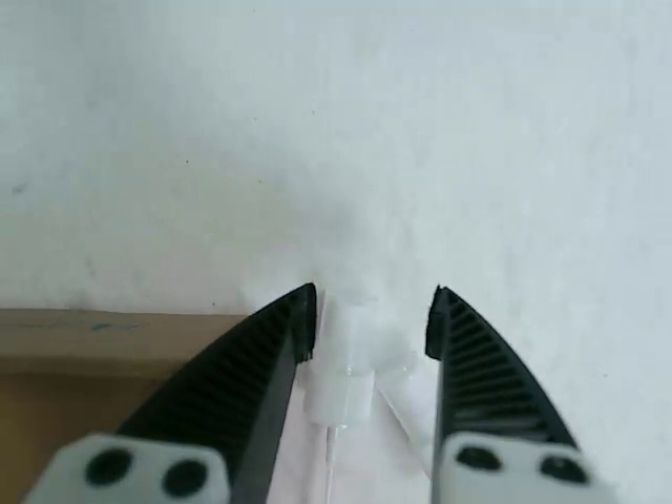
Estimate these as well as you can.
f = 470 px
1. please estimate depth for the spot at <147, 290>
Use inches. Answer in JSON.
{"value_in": 7.0}
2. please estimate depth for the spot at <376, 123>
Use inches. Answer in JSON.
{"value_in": 6.9}
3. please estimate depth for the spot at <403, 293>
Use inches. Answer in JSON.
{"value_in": 7.0}
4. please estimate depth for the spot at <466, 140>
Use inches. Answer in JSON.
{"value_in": 6.9}
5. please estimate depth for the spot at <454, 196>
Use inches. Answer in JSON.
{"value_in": 6.9}
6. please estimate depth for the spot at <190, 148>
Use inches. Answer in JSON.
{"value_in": 7.0}
